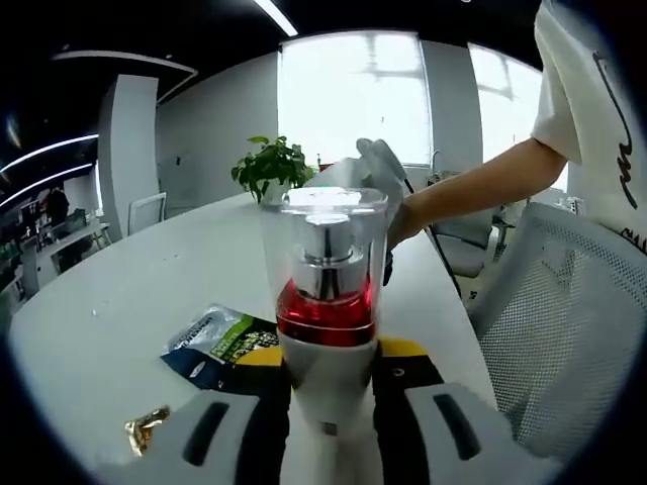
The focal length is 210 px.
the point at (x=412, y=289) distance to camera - 0.9 feet
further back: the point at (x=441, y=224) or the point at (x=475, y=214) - The point at (x=441, y=224)
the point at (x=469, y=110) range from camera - 5.4 feet
